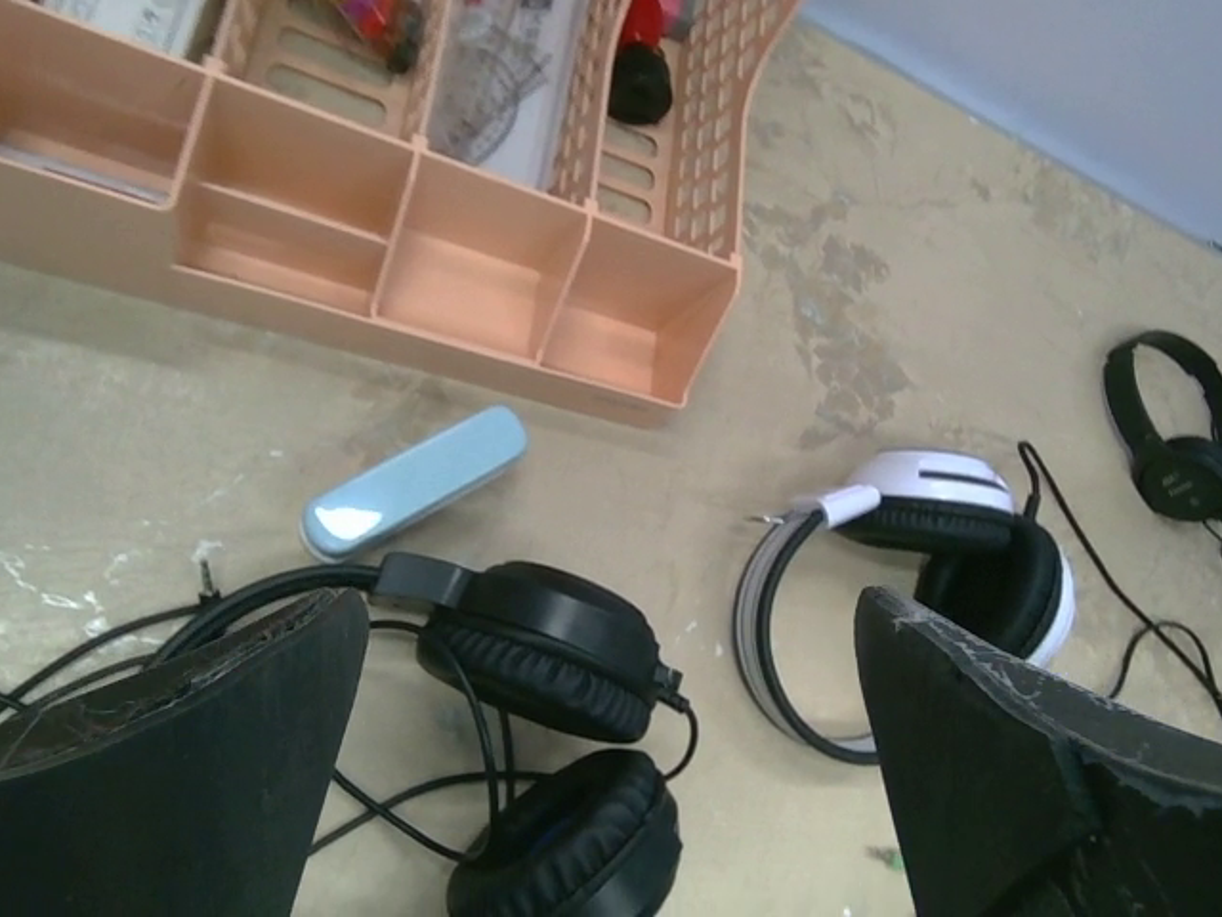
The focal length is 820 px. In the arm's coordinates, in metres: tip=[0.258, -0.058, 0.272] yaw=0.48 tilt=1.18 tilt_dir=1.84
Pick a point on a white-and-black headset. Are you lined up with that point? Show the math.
White-and-black headset: pixel (927, 501)
Spot straight below the gripper: (364, 673)
Gap right in the image ≈ 0.273 m
Gap up in the image ≈ 0.093 m
Image right, in the arm's axes = (cos(yaw), sin(yaw)) = (cos(0.48), sin(0.48)) = (0.887, 0.462)
Image up, in the arm's axes = (-sin(yaw), cos(yaw)) = (-0.462, 0.887)
Move = gap right * image right + gap up * image up = 0.273 * (0.887, 0.462) + 0.093 * (-0.462, 0.887) = (0.199, 0.209) m
Goal = tip + move = (0.258, -0.058) + (0.199, 0.209) = (0.457, 0.151) m
Distance to move = sqrt(0.199^2 + 0.209^2) = 0.289 m
Lined up (within 0.02 m)? 0.289 >= 0.02, so no
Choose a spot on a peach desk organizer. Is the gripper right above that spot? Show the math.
Peach desk organizer: pixel (319, 234)
Spot straight below the gripper: (364, 673)
Gap right in the image ≈ -0.046 m
Gap up in the image ≈ 0.181 m
Image right, in the arm's axes = (cos(yaw), sin(yaw)) = (cos(0.48), sin(0.48)) = (0.887, 0.462)
Image up, in the arm's axes = (-sin(yaw), cos(yaw)) = (-0.462, 0.887)
Move = gap right * image right + gap up * image up = -0.046 * (0.887, 0.462) + 0.181 * (-0.462, 0.887) = (-0.124, 0.139) m
Goal = tip + move = (0.258, -0.058) + (-0.124, 0.139) = (0.134, 0.081) m
Distance to move = sqrt((-0.124)^2 + 0.139^2) = 0.186 m
Lined up (within 0.02 m)? 0.186 >= 0.02, so no
